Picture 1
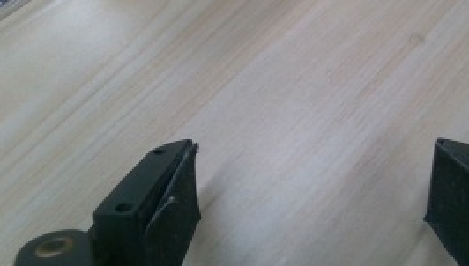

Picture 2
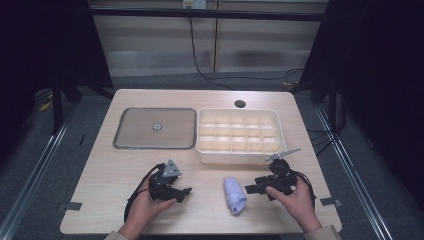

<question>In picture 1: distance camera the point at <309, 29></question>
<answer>That's 14.1cm.</answer>
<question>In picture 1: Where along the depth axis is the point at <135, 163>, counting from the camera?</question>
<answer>Close to 12.4cm.</answer>
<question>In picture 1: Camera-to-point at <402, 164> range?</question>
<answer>Looks like 11.4cm.</answer>
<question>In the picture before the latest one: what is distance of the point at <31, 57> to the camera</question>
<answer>Somewhere near 14.7cm.</answer>
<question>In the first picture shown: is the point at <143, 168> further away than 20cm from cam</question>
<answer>No</answer>
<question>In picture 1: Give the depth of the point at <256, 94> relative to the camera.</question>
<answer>About 13.1cm.</answer>
